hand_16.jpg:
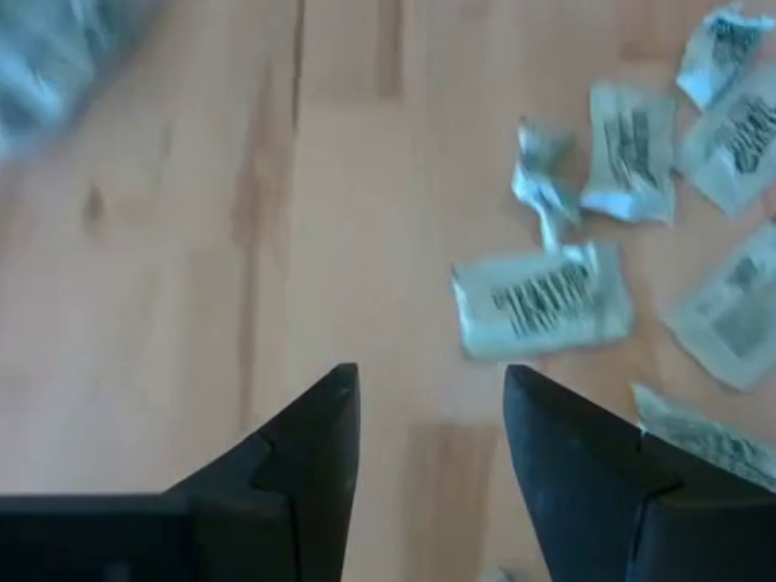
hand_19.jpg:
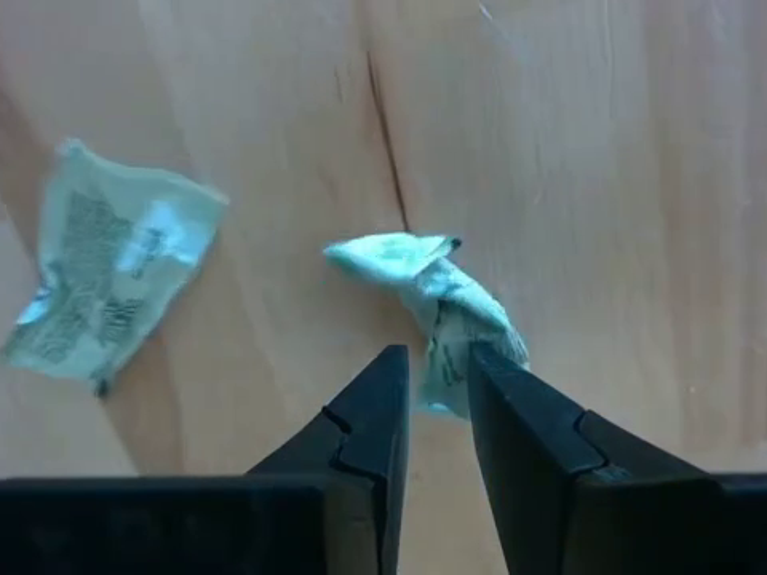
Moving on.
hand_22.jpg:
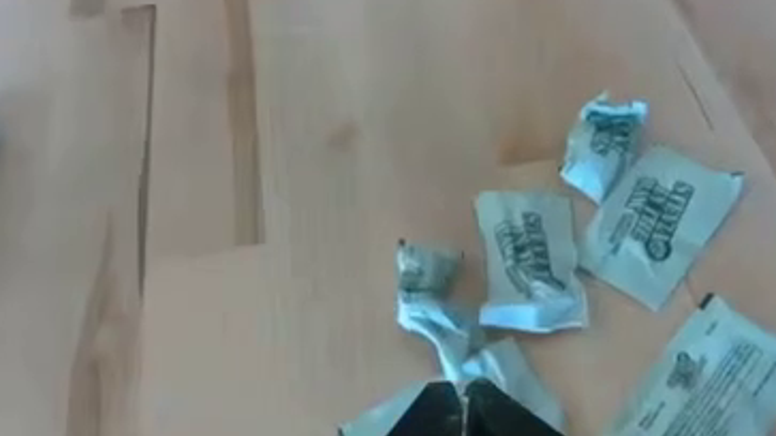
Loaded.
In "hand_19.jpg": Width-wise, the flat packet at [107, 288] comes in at 1.2in.
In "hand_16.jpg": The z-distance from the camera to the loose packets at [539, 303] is 7.1in.
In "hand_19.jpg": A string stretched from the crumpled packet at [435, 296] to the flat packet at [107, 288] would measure 2.7in.
